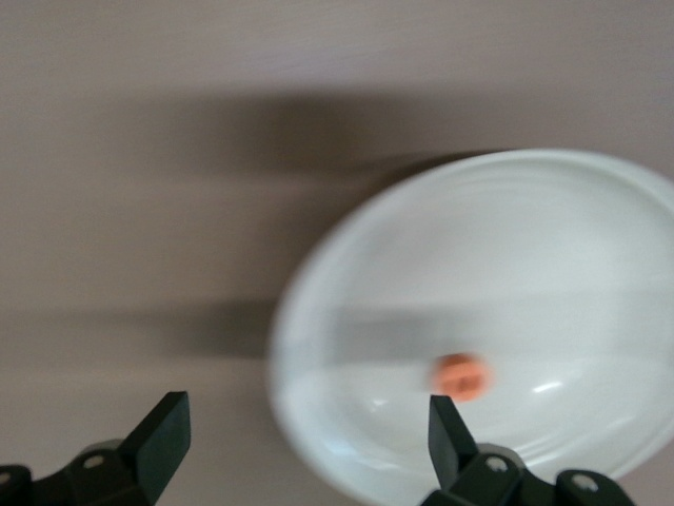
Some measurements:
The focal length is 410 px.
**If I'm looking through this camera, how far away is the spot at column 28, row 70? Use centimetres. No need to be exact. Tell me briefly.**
The estimated depth of the spot at column 28, row 70 from the camera is 16 centimetres.

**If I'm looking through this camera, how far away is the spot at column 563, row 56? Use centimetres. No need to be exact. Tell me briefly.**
The estimated depth of the spot at column 563, row 56 from the camera is 15 centimetres.

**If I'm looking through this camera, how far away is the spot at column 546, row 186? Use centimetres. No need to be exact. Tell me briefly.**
The estimated depth of the spot at column 546, row 186 from the camera is 16 centimetres.

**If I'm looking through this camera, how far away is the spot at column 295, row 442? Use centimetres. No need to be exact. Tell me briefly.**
The estimated depth of the spot at column 295, row 442 from the camera is 23 centimetres.

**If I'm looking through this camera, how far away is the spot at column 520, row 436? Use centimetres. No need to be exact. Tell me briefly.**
The estimated depth of the spot at column 520, row 436 from the camera is 22 centimetres.

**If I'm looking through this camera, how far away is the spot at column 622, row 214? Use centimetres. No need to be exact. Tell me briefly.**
The estimated depth of the spot at column 622, row 214 from the camera is 17 centimetres.

